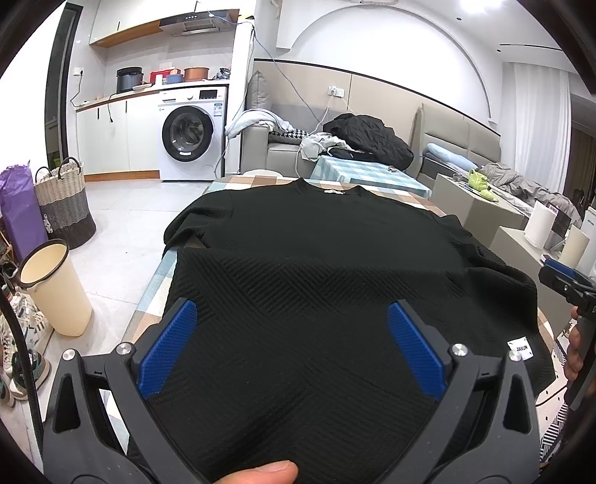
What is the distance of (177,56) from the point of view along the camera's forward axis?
73.03 inches

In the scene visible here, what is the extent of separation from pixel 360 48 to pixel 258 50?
4.095ft

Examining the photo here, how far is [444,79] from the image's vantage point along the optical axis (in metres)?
2.24

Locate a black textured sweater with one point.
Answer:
(317,282)

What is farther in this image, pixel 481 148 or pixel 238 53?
pixel 481 148

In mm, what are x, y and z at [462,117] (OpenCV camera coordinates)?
(2609, -1801, 2465)

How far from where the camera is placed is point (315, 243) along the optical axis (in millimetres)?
399

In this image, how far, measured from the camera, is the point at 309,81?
221.3 centimetres

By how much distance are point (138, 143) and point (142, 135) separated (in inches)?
3.86

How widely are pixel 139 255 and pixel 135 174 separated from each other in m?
1.58

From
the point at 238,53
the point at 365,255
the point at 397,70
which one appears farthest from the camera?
the point at 397,70

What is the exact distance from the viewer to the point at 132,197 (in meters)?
1.76

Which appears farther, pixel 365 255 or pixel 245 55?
pixel 245 55

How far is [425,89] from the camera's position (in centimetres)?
233.3

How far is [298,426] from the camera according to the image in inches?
5.86

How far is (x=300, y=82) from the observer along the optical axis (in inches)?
86.98

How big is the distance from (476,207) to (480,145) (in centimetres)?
316.4

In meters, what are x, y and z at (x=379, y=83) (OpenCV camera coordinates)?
(1.073, -1.874, 2.250)
